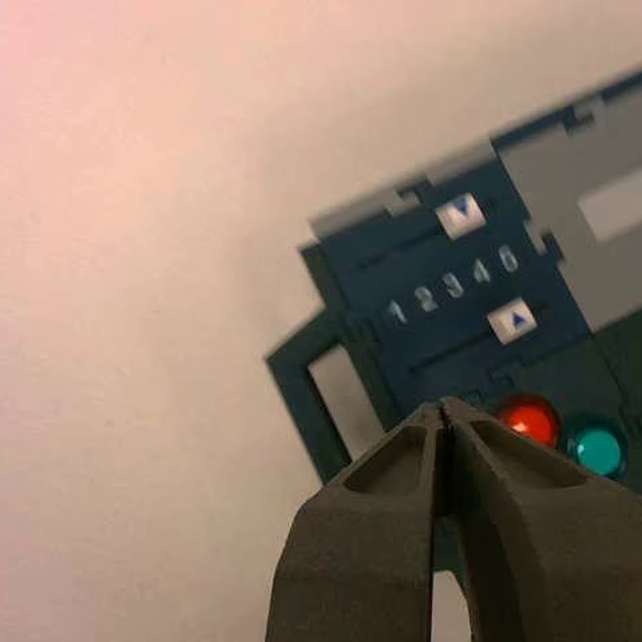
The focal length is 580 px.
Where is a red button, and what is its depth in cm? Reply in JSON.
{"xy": [527, 413], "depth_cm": 26.4}
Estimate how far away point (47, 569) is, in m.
0.345
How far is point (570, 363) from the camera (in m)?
0.276
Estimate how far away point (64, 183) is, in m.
0.371
